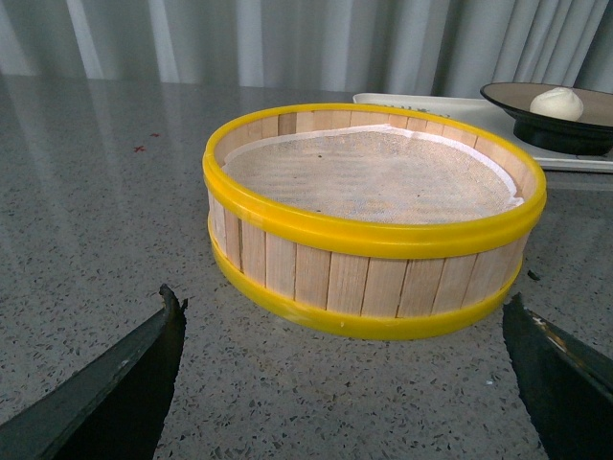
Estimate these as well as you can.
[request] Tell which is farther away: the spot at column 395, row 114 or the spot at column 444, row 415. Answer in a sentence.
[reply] Of the spot at column 395, row 114 and the spot at column 444, row 415, the more remote from the camera is the spot at column 395, row 114.
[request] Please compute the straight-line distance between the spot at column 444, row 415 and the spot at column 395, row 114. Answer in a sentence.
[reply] In the real scene, the spot at column 444, row 415 and the spot at column 395, row 114 are separated by 26.1 cm, point to point.
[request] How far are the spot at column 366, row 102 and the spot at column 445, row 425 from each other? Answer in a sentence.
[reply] distance from the spot at column 366, row 102 to the spot at column 445, row 425 is roughly 57.2 cm
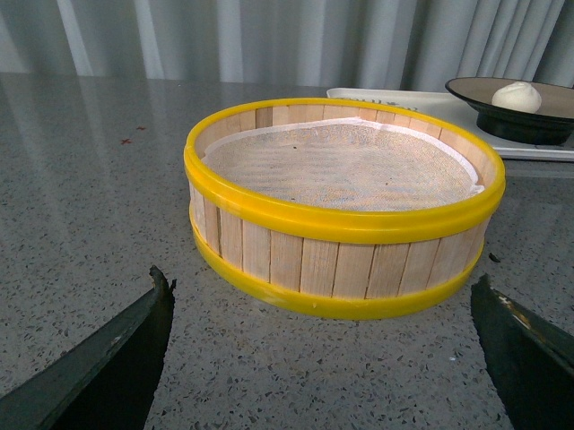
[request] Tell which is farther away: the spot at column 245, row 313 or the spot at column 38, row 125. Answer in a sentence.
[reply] Of the spot at column 245, row 313 and the spot at column 38, row 125, the more remote from the camera is the spot at column 38, row 125.
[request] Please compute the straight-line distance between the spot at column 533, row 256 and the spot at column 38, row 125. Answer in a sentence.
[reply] In the real scene, the spot at column 533, row 256 and the spot at column 38, row 125 are separated by 55.0 cm, point to point.
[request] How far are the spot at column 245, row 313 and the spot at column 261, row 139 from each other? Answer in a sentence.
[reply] distance from the spot at column 245, row 313 to the spot at column 261, row 139 is roughly 18.6 cm
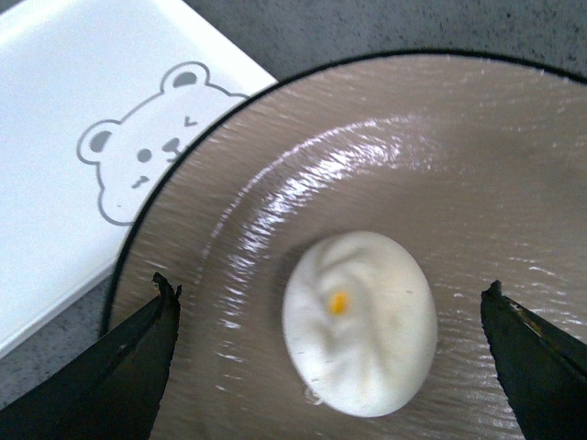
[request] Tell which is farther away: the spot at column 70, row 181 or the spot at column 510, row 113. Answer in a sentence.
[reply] Of the spot at column 70, row 181 and the spot at column 510, row 113, the more remote from the camera is the spot at column 70, row 181.
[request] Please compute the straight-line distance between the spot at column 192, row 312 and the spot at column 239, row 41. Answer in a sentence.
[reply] In the real scene, the spot at column 192, row 312 and the spot at column 239, row 41 are separated by 20.3 cm, point to point.
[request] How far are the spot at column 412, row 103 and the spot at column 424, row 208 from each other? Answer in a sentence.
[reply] distance from the spot at column 412, row 103 to the spot at column 424, row 208 is roughly 4.6 cm
